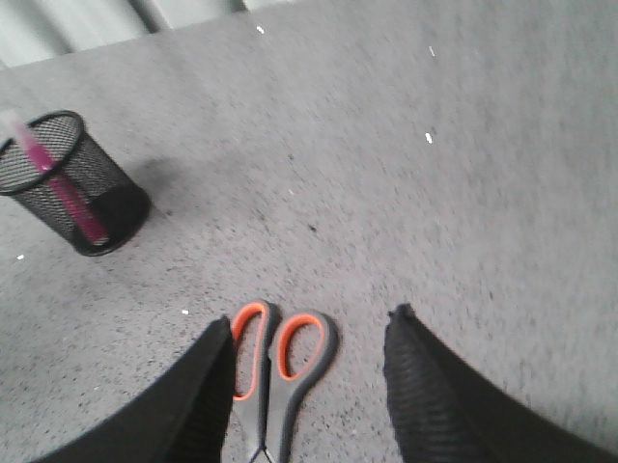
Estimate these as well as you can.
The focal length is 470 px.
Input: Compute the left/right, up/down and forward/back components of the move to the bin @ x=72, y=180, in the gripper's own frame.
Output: 186 mm left, 31 mm down, 268 mm forward
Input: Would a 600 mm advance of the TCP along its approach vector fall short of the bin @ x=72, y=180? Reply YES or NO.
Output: NO
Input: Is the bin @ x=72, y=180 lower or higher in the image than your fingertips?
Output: higher
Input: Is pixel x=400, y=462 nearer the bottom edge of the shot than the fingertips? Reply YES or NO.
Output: YES
